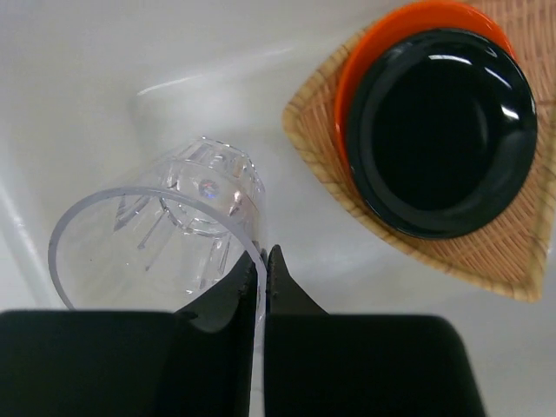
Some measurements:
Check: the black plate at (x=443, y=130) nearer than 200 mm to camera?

no

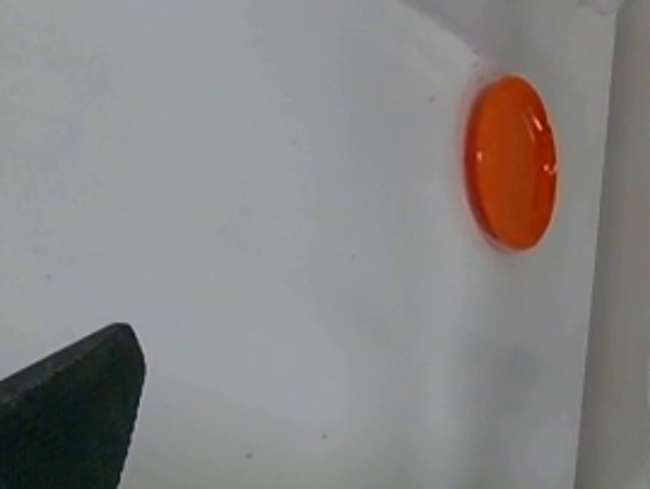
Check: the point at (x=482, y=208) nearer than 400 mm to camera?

no

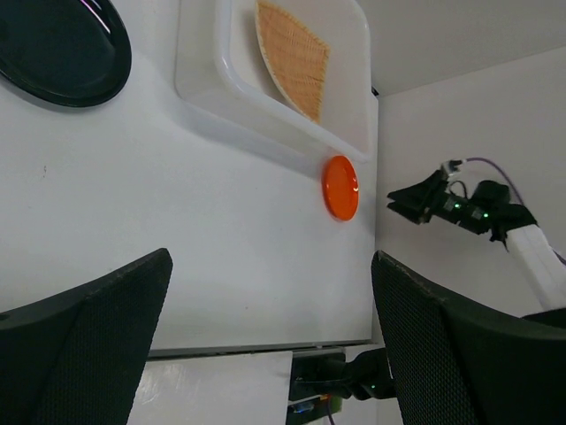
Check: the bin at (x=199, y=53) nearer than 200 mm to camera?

no

